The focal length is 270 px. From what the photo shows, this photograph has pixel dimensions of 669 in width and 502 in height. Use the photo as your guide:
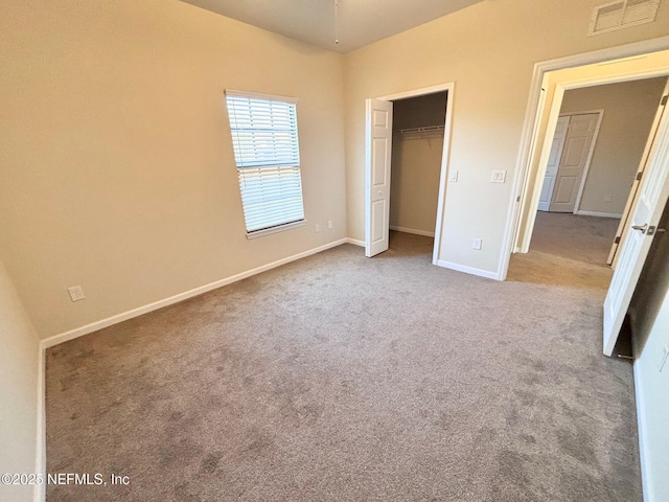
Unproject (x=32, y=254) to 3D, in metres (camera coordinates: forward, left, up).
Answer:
(1.99, 2.26, -0.03)

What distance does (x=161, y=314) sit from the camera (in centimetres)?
255

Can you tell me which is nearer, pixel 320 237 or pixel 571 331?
pixel 571 331

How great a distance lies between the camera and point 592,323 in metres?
2.19

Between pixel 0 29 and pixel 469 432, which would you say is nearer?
pixel 469 432

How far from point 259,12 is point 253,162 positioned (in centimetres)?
136

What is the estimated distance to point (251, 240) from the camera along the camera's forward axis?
127 inches

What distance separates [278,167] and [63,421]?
2789mm

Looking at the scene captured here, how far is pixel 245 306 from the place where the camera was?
263 cm

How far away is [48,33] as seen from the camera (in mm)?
1817

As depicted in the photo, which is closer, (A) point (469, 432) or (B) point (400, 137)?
(A) point (469, 432)

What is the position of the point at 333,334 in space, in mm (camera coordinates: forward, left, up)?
(2180, 4, -683)

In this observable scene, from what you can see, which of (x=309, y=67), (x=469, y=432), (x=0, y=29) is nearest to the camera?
(x=469, y=432)

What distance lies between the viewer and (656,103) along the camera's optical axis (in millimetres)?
4836

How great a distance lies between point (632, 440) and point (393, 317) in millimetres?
1463

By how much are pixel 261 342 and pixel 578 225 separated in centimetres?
616

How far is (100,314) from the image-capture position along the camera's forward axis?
2.36 meters

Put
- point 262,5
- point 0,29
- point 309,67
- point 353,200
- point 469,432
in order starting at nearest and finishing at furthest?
point 469,432 < point 0,29 < point 262,5 < point 309,67 < point 353,200

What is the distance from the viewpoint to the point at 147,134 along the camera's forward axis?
2.31 metres

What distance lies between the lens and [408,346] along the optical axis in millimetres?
2004

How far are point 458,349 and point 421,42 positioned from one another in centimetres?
315

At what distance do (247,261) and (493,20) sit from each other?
3485 millimetres

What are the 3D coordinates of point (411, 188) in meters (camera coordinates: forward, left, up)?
(4.86, -1.41, 1.14)
